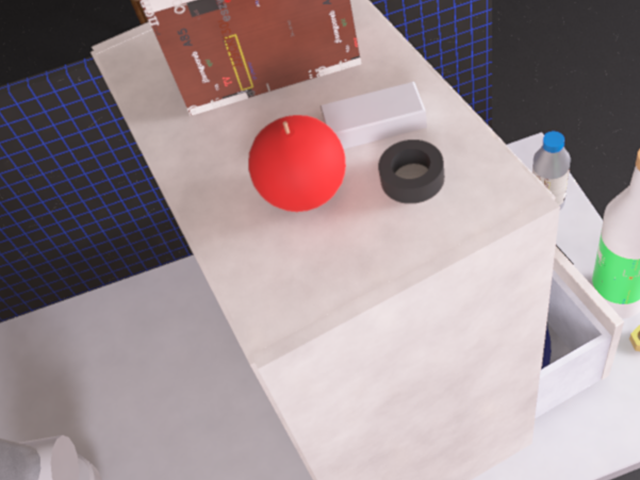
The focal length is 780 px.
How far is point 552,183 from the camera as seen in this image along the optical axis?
1.136 metres

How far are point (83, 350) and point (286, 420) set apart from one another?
0.654 m

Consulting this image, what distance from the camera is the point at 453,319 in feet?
2.121

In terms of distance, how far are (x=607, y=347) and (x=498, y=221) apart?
42.5 centimetres

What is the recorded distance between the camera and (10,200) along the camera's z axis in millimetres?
1371

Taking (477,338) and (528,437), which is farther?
(528,437)

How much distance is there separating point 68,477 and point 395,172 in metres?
0.618

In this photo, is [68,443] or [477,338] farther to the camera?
[68,443]

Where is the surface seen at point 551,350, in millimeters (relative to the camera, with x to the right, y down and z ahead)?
(309, 148, 1026)

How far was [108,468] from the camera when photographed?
107.8 cm

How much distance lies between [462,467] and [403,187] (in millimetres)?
459

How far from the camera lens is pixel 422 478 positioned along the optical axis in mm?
886

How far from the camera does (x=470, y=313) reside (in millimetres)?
653

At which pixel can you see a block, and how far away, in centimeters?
[376, 115], 65.8 centimeters

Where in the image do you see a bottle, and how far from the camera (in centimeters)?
(553,166), 111.2 centimeters

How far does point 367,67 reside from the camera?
727 mm

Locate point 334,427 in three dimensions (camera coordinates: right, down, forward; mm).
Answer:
(13, 165, 686)

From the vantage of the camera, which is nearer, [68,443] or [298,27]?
[298,27]

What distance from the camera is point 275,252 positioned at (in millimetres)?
619
